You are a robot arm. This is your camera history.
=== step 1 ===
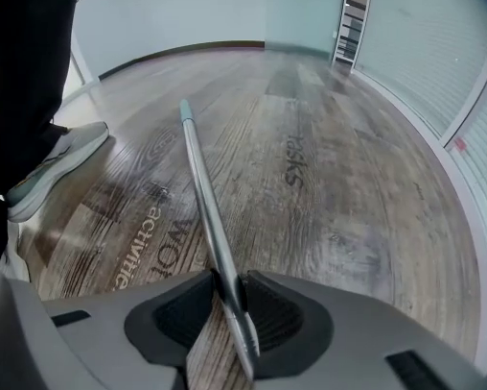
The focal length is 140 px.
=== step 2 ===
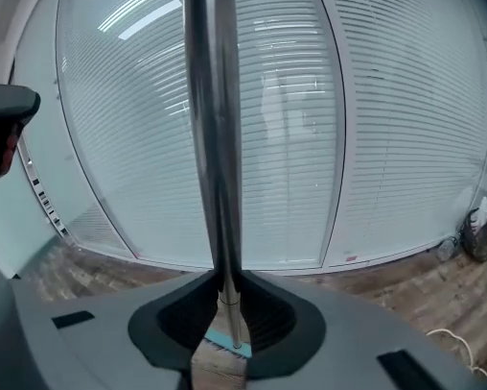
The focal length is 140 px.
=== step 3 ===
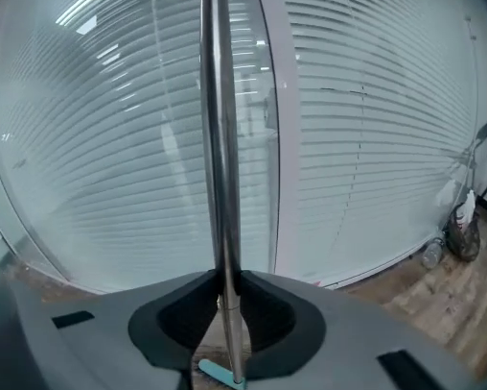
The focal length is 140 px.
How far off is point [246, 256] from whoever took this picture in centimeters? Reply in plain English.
Looking through the camera, point [246, 256] is about 29.1 cm away.

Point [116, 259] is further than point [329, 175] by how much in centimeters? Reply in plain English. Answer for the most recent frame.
The distance from the camera to point [116, 259] minus the distance to point [329, 175] comes out to 4.4 cm.

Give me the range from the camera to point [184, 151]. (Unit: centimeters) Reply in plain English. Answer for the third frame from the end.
The depth at point [184, 151] is 18.1 cm.

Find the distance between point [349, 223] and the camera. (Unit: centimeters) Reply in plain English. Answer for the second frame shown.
Point [349, 223] has a depth from the camera of 44.5 cm.

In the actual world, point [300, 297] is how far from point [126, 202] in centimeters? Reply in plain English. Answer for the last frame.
Taking depth into account, point [300, 297] and point [126, 202] are 28.9 cm apart.

